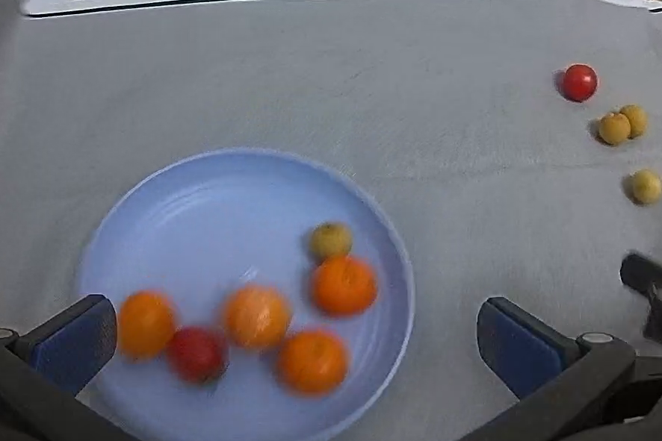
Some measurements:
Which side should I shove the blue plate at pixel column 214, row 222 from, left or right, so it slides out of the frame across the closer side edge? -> Right
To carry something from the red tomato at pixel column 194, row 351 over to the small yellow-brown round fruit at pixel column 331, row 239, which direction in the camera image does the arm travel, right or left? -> Right
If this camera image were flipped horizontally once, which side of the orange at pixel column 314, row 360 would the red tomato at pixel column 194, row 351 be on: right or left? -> Right
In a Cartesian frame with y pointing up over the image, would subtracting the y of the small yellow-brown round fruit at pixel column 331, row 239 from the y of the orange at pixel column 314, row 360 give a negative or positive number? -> Negative
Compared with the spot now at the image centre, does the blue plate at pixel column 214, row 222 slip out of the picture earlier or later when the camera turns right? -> Earlier
